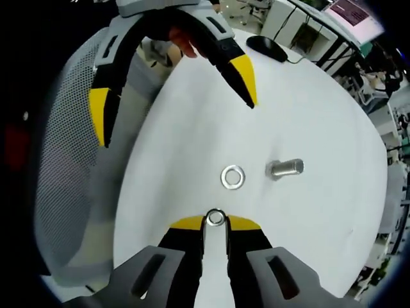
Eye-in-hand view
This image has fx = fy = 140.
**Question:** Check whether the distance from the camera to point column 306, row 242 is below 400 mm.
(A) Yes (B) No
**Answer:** (A) Yes

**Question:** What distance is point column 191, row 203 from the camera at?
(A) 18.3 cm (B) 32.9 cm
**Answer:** (A) 18.3 cm

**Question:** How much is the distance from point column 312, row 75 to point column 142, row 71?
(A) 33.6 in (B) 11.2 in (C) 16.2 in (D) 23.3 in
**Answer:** (C) 16.2 in

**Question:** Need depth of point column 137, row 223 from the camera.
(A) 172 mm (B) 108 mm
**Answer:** (A) 172 mm

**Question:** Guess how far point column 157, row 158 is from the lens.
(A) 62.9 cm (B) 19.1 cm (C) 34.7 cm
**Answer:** (B) 19.1 cm

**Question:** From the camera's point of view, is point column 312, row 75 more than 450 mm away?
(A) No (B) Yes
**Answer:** (A) No

